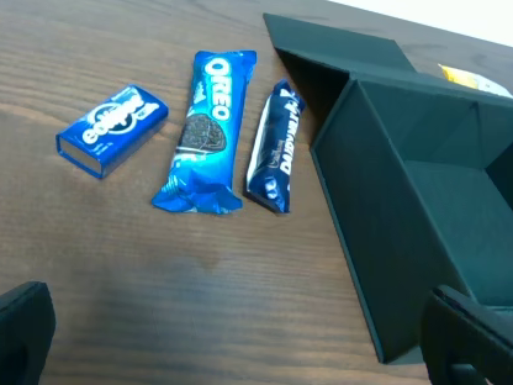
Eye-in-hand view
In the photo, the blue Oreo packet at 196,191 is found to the left of the gripper.
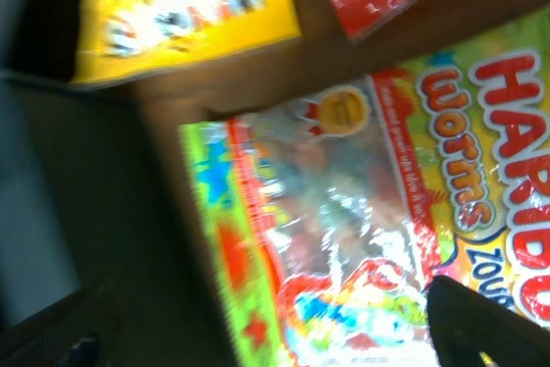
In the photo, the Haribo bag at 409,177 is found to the right of the gripper.
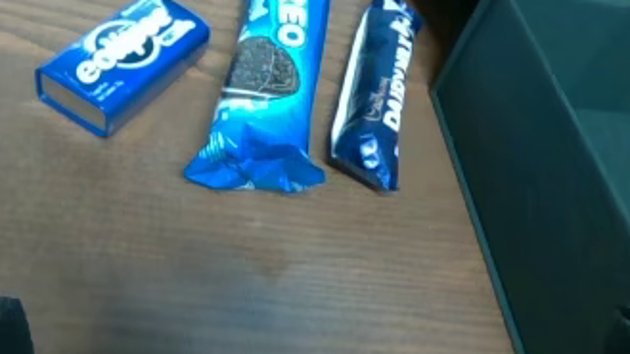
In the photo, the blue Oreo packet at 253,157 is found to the left of the gripper.
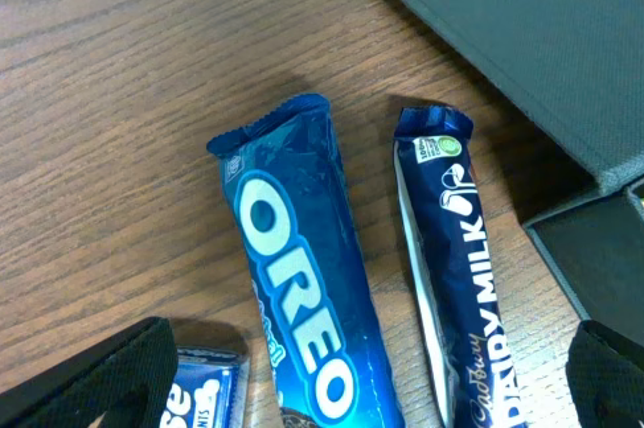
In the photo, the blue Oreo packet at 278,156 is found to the left of the gripper.
